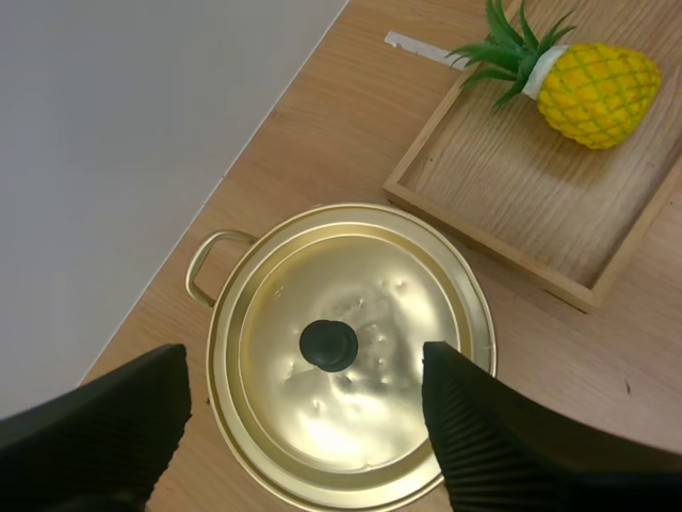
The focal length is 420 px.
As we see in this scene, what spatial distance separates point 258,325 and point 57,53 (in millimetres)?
186

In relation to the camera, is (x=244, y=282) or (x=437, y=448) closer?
(x=437, y=448)

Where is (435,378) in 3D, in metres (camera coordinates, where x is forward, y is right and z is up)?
(0.104, 0.022, -0.031)

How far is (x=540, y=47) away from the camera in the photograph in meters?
0.258

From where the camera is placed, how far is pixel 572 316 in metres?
0.267

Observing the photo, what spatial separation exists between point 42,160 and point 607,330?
0.362m

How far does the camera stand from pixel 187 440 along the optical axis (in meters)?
0.322

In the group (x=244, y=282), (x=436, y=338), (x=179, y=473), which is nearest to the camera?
(x=436, y=338)

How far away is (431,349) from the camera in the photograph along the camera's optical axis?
0.111 metres

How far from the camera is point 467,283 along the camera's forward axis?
22.1 centimetres

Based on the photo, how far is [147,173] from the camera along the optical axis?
0.311m

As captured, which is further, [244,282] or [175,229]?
[175,229]

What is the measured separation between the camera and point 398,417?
0.706 feet

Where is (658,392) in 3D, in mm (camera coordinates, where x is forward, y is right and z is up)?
(243, 183, -81)

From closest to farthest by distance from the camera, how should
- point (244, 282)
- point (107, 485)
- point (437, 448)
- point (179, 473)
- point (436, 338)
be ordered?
point (107, 485)
point (437, 448)
point (436, 338)
point (244, 282)
point (179, 473)

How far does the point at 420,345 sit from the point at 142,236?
24.7cm

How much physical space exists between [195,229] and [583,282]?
0.310 m

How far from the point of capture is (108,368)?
0.361 metres

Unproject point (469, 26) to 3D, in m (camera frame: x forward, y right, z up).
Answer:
(0.344, 0.101, 0.191)

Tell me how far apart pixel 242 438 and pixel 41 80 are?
0.226m

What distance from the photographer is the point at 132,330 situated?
14.35 inches

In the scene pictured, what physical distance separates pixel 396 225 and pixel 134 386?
0.174 m
